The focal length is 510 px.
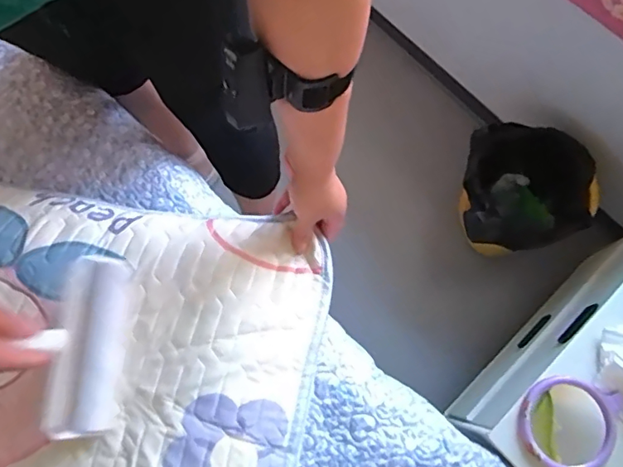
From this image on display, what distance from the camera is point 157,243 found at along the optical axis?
1.952 ft

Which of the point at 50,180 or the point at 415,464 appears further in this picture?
the point at 50,180

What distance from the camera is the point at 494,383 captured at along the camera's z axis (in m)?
0.874

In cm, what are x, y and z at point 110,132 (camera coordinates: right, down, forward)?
(-27.7, -14.1, 73.1)

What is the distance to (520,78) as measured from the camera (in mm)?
1071

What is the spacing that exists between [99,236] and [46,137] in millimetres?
222

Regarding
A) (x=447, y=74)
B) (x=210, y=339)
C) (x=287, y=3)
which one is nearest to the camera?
(x=287, y=3)

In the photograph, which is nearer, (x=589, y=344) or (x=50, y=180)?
(x=589, y=344)

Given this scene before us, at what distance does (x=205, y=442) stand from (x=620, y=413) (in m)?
0.491

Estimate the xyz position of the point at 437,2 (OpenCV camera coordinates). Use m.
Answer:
(0.285, -0.525, 1.143)

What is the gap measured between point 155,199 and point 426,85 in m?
0.795

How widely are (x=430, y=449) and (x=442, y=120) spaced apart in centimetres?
86.4

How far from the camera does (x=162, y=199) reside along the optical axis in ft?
2.304

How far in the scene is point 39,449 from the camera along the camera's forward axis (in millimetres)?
521

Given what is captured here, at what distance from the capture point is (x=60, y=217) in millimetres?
625

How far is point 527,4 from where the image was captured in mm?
1010

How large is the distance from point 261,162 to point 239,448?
18.83 inches

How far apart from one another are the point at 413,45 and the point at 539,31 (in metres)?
0.301

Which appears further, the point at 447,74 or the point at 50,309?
the point at 447,74

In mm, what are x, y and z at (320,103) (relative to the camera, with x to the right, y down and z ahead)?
(7, -105, 417)

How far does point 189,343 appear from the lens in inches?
21.46

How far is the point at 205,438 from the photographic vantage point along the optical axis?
0.519 metres

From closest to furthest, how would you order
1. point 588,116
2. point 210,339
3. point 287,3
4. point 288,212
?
point 287,3, point 210,339, point 288,212, point 588,116
